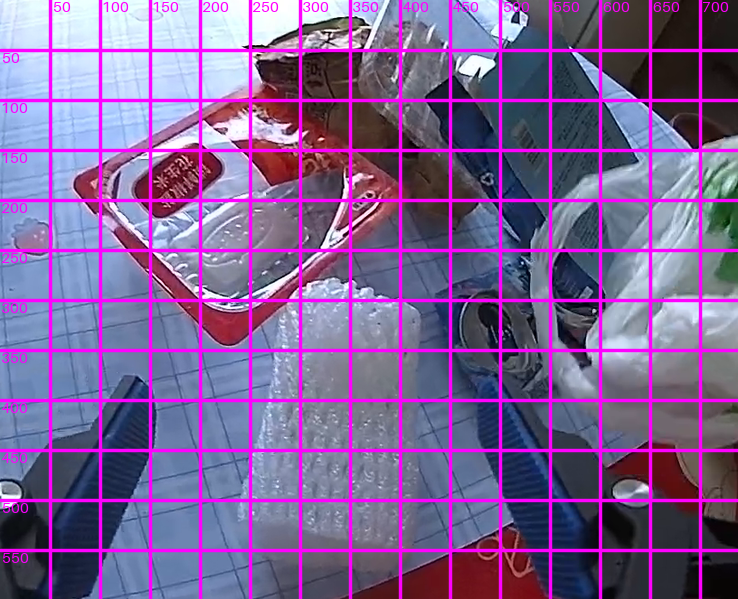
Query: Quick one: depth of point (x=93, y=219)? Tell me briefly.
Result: Roughly 31.2 centimetres.
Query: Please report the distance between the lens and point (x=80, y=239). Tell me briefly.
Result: 30.2 centimetres or so.
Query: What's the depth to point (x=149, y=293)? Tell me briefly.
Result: 29.9 centimetres.
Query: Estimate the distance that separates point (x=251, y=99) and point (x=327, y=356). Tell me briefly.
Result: Around 17.7 centimetres.
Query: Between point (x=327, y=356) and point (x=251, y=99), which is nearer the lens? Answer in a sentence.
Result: It's point (x=327, y=356).
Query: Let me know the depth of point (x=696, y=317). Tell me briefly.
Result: About 22.2 centimetres.
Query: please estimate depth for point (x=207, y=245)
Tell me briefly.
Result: Roughly 27.1 centimetres.
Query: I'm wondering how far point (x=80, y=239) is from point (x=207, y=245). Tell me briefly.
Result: About 9.7 centimetres apart.
